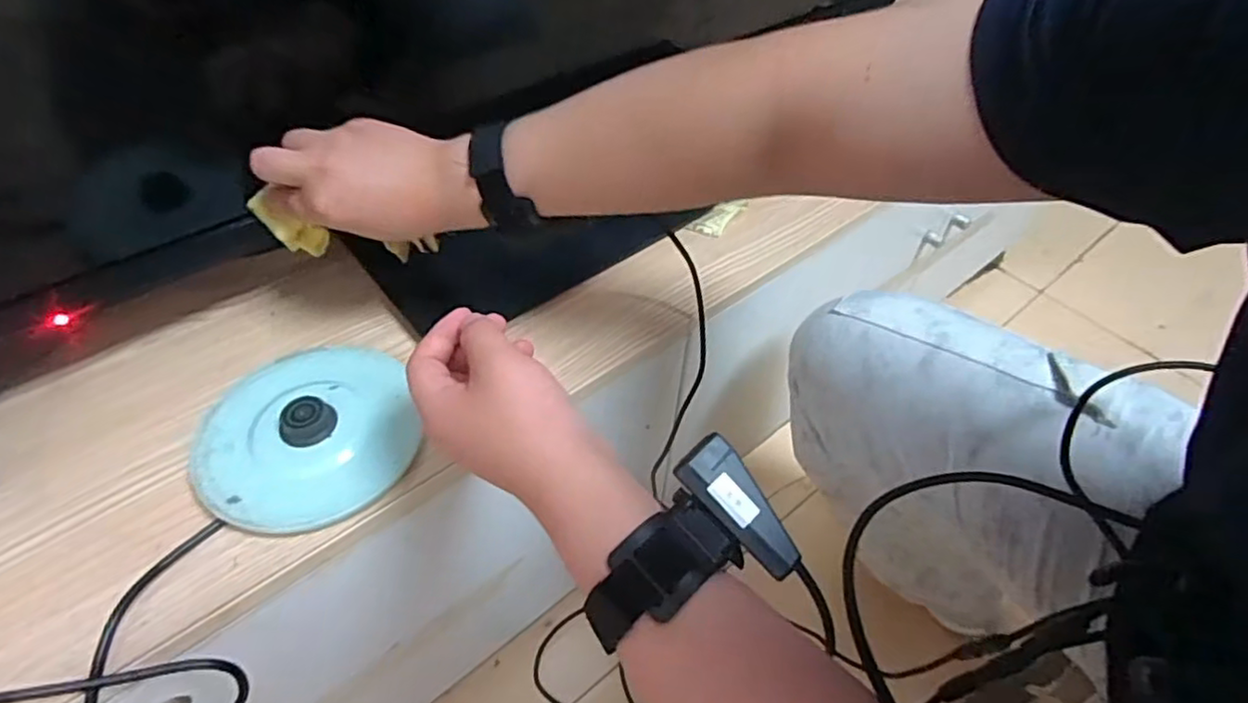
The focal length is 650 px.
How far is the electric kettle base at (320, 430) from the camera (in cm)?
45.4
